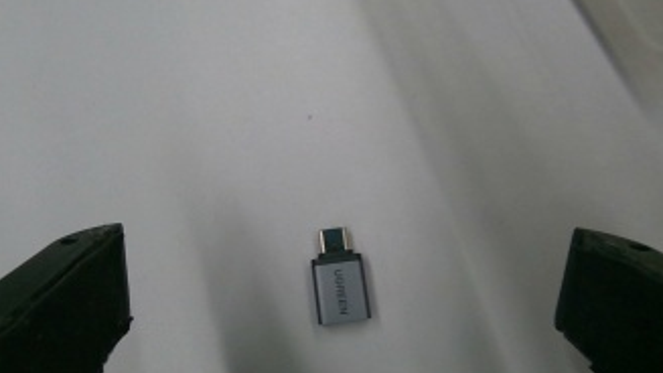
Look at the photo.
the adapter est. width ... 1.4 centimetres
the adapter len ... 2.6 centimetres
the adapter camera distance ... 12.4 centimetres
